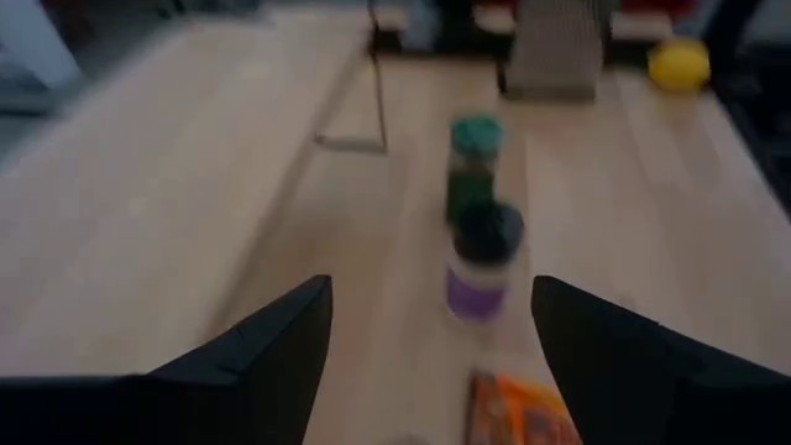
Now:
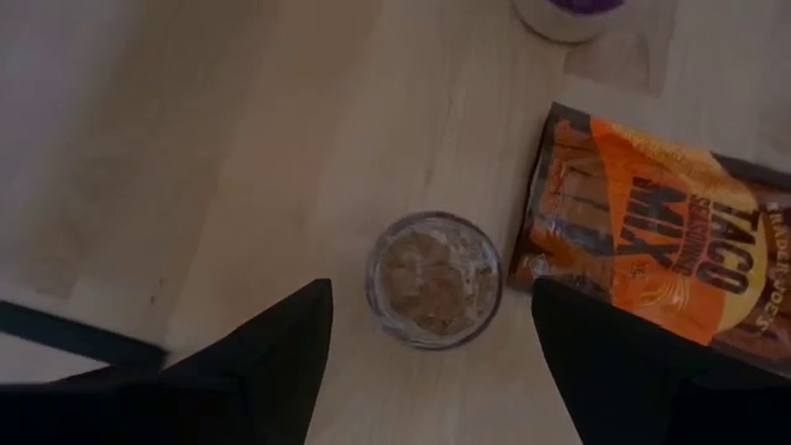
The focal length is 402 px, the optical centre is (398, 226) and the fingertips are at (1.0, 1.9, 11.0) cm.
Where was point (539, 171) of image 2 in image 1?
[471, 412]
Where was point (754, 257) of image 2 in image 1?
out of view
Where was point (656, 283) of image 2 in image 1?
out of view
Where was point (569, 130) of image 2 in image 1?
[483, 386]
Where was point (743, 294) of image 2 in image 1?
out of view
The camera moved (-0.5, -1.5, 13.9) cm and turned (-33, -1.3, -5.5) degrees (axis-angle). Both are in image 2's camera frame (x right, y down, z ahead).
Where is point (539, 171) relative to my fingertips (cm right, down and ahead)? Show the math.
In image 1: (471, 412)
Lens distortion: small
Corrected for the turn = (471, 412) rotated by (33, 1.3, 5.5) degrees = (468, 175)
Disparity in x = 468 - 539 = -71 px
Pixels from centre = 468 - 398 = 70 px
Depth = (focal length * move right - pixels from centre * move ahead) / disparity = (402 * (-0.5) - 70 * 13.9) / (-71) = (-201 - 973) / (-71) = -1174 / (-71) = 16.5 cm
Right of the camera = (x - centre x) * depth / focal length = (539 - 398) * 16.5 / 402 = 5.8 cm
Down from the camera = (y - centre y) * depth / focal length = (171 - 226) * 16.5 / 402 = -2.3 cm
Offset = (right, down, depth) - fingertips = (5.8, -2.3, 16.5) - (1.0, 1.9, 11.0) = (4.8, -4.2, 5.5) cm
Between the fingers? no
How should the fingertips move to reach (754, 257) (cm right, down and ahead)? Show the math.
In image 1: out of view, so can't triangulate
Depth by eye ≈ 15.5 cm
Right of the camera ≈ 13.9 cm
Down from the camera ≈ 1.2 cm
Offset = (right, down, depth) - fingertips = (13.9, 1.2, 15.5) - (1.0, 1.9, 11.0) = (12.9, -0.7, 4.5) cm
Between the fingers? no
